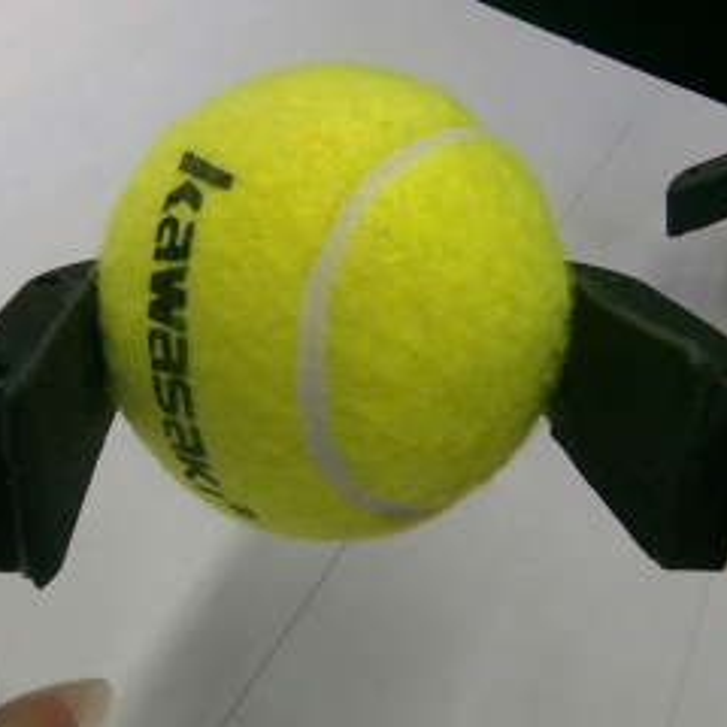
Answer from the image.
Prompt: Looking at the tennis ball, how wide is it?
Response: 5.5 cm

